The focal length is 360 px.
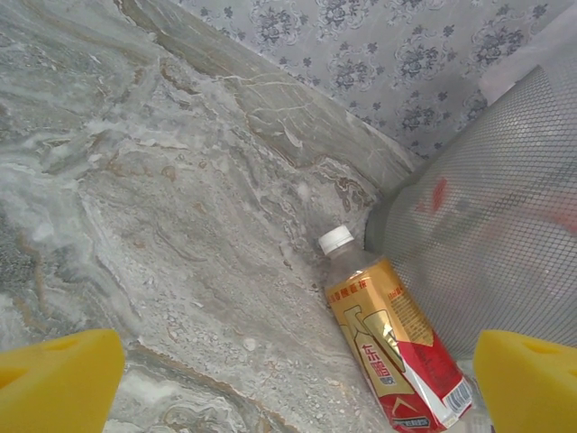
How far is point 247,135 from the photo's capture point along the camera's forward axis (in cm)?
38.6

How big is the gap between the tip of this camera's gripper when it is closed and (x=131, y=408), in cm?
20.2

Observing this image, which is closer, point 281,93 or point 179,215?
point 179,215

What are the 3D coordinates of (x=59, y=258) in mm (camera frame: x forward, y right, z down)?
(253, -168, 30)

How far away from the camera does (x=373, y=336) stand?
0.962 ft

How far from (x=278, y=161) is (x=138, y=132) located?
0.471ft

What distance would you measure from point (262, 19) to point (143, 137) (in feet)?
0.748

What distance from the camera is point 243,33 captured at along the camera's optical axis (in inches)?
18.04

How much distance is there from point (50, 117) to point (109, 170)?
0.066 m

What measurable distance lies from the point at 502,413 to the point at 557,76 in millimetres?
234

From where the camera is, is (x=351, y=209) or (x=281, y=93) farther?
(x=281, y=93)

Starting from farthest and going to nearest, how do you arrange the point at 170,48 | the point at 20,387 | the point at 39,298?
the point at 170,48
the point at 39,298
the point at 20,387

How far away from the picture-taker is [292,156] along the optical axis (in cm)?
40.4

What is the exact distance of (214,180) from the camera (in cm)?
34.2

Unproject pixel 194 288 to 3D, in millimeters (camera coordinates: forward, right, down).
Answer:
(289, -81, 58)

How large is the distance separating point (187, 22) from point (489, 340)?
18.11 inches

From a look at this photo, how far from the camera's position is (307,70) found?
48.1 cm

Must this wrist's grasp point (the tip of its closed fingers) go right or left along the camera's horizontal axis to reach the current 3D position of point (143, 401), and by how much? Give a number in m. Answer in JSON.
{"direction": "left", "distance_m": 0.103}

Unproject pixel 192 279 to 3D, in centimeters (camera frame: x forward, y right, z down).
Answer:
(29.1, -8.3, 5.1)

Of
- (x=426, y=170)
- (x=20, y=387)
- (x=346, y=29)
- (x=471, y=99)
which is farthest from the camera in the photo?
(x=471, y=99)

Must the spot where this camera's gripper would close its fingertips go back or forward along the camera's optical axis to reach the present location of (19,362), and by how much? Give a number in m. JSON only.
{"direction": "back", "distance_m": 0.021}

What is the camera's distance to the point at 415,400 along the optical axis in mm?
278

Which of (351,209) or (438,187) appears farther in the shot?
(351,209)

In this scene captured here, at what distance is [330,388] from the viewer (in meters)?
0.305

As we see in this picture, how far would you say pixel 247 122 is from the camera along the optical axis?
1.297 feet

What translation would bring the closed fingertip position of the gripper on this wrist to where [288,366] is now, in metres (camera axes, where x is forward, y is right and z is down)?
(0.203, -0.005, 0.091)

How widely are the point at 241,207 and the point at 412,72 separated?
0.290 m
